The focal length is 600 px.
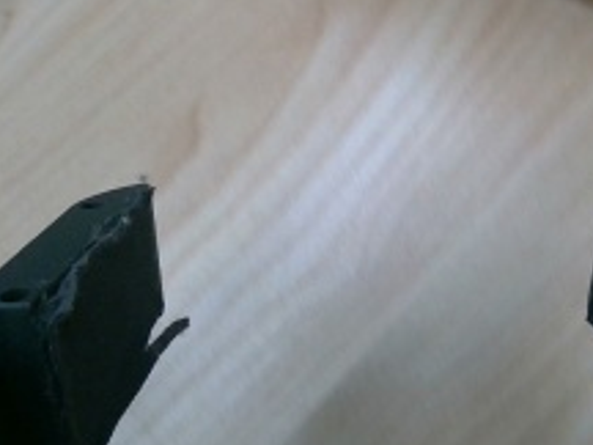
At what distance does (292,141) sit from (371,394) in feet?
0.23

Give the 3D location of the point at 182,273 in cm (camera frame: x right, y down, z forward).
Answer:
(-2.8, 1.3, 15.2)

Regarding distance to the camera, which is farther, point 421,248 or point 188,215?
point 188,215

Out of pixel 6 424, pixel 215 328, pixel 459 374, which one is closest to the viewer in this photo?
pixel 6 424

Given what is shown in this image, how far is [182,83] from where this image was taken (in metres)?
0.18

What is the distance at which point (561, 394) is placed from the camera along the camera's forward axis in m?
0.12

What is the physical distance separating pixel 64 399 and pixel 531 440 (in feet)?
0.29

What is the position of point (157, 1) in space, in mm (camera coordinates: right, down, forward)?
(-46, -74, 203)

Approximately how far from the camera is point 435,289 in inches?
5.20

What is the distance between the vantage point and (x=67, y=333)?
67 mm

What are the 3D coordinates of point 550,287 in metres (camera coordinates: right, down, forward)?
(0.055, 0.014, 0.125)

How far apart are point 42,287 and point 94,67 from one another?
0.486ft

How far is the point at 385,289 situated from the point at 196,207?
0.06m

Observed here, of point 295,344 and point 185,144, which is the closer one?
point 295,344

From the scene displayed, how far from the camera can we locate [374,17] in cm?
17.3

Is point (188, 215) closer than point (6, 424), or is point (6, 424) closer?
point (6, 424)

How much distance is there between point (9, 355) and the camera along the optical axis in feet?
0.21

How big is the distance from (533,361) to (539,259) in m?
0.02

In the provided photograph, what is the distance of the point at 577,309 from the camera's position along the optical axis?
0.12 metres

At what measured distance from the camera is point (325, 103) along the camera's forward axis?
164 millimetres

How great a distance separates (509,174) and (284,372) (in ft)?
0.23

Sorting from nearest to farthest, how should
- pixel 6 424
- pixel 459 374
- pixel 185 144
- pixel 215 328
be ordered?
pixel 6 424 < pixel 459 374 < pixel 215 328 < pixel 185 144

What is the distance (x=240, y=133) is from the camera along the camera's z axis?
0.551 feet
